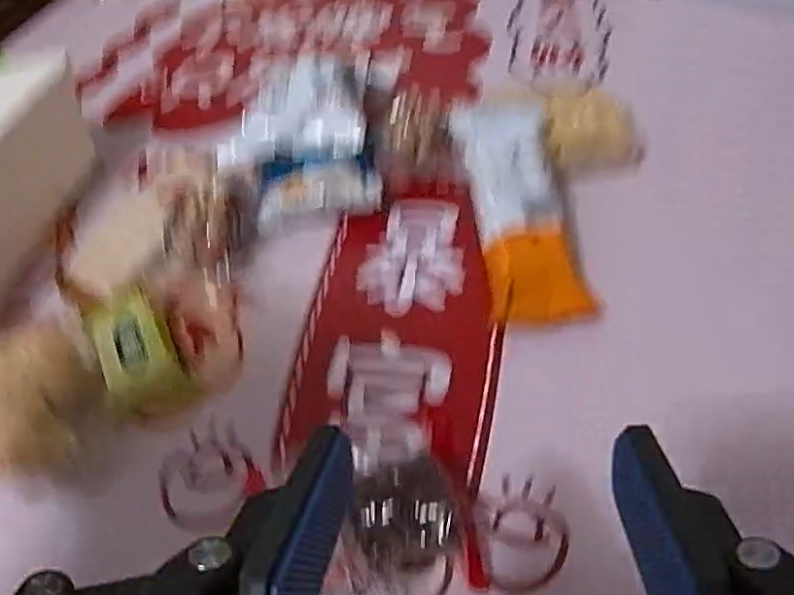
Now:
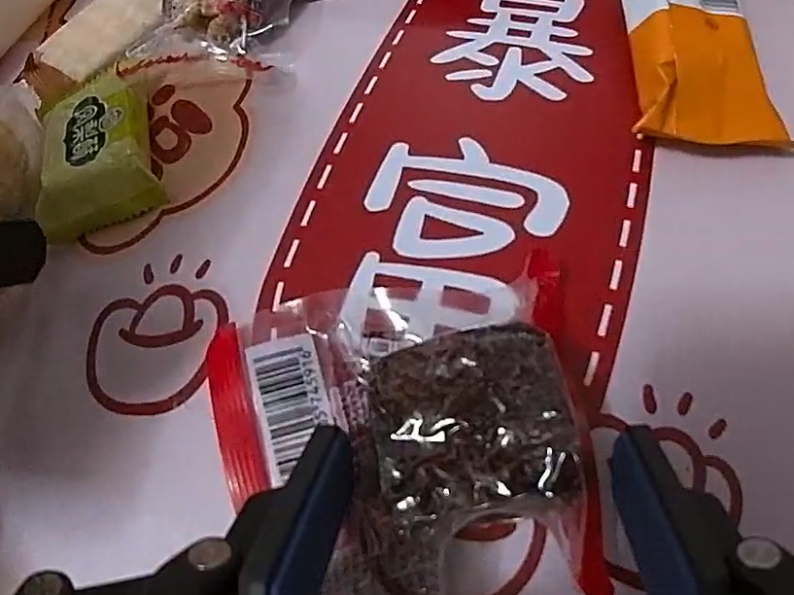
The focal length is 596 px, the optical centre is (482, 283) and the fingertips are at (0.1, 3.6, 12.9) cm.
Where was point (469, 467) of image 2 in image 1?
[401, 529]
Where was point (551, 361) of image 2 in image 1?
[442, 478]
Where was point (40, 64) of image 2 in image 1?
[73, 280]
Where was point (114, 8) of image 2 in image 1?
[121, 236]
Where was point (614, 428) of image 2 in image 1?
[484, 505]
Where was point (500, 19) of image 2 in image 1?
[400, 234]
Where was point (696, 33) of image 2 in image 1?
[524, 250]
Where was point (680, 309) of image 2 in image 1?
[523, 429]
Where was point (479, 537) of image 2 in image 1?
[414, 570]
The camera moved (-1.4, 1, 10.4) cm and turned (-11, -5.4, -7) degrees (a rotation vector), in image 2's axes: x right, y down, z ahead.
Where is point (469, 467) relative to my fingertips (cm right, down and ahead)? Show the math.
Same point in image 1: (401, 529)
Lens distortion: too large to triangulate
Estimated depth ≈ 10.3 cm
Right of the camera = (x - centre x) · depth / focal length = (469 - 482) · 10.3 / 596 = -0.2 cm
Down from the camera = (y - centre y) · depth / focal length = (467 - 283) · 10.3 / 596 = 3.2 cm
Offset = (right, down, depth) - fingertips = (-0.2, 3.2, 10.3) - (0.1, 3.6, 12.9) = (-0.3, -0.4, -2.6) cm
Would closing now pinch that exact spot? maybe
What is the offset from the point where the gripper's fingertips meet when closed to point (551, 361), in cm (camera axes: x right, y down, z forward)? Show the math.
Same point in image 1: (442, 478)
Lens distortion: small
Without the rotation = (442, 478) rotated by (11, 5.4, 7) degrees = (483, 355)
Disparity in x = 483 - 551 = -68 px
Pixels from centre = 483 - 482 = 1 px
Depth = (focal length · move right - pixels from centre · move ahead) / disparity = (596 · (-1.4) - 1 · 10.4) / (-68) = (-834.4 - 10.4) / (-68) = -844.8 / (-68) = 12.4 cm
Right of the camera = (x - centre x) · depth / focal length = (551 - 482) · 12.4 / 596 = 1.4 cm
Down from the camera = (y - centre y) · depth / focal length = (361 - 283) · 12.4 / 596 = 1.6 cm
Offset = (right, down, depth) - fingertips = (1.4, 1.6, 12.4) - (0.1, 3.6, 12.9) = (1.3, -2.0, -0.5) cm
Would closing now pinch that exact spot? no
